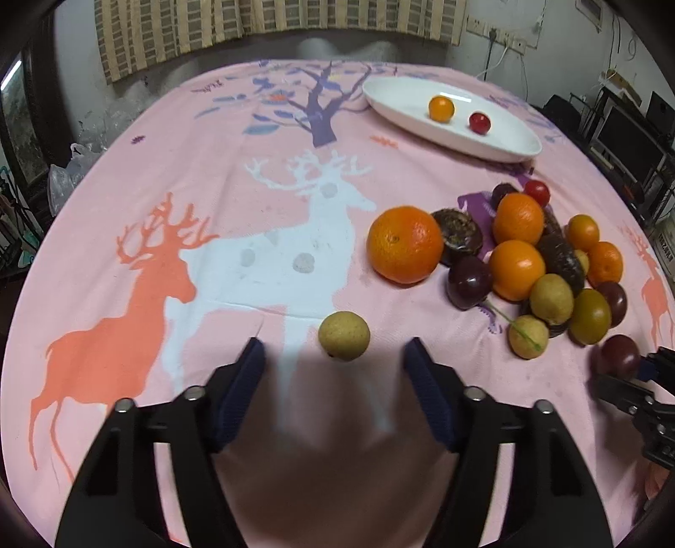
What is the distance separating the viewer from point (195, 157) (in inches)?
8.60

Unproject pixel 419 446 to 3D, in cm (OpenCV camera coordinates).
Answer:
(4.0, 7.8, 9.7)

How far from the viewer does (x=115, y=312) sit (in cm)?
12.4

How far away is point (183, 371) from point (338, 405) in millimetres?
82

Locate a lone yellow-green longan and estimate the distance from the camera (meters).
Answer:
[344, 335], 0.113 meters

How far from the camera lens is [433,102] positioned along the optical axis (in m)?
0.262

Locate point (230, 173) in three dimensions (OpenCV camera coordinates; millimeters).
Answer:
(-90, -90, 201)

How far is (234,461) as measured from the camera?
3.58 inches

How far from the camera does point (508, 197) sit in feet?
0.482

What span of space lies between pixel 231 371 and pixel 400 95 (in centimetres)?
41.4

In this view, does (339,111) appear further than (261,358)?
Yes

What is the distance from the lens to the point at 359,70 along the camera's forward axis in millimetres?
395

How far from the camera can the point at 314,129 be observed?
9.97 inches

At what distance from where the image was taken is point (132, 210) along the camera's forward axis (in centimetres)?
17.6

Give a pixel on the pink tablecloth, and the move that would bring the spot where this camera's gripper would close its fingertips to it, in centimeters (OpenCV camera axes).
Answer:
[253, 236], offset (-5.2, -6.2, 3.3)

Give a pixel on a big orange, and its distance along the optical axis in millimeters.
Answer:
(404, 243), 130 millimeters

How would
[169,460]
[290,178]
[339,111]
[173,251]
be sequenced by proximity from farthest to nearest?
1. [339,111]
2. [290,178]
3. [173,251]
4. [169,460]

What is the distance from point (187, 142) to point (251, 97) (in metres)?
0.155

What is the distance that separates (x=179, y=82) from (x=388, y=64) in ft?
2.858

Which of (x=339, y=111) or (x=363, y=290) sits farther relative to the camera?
(x=339, y=111)
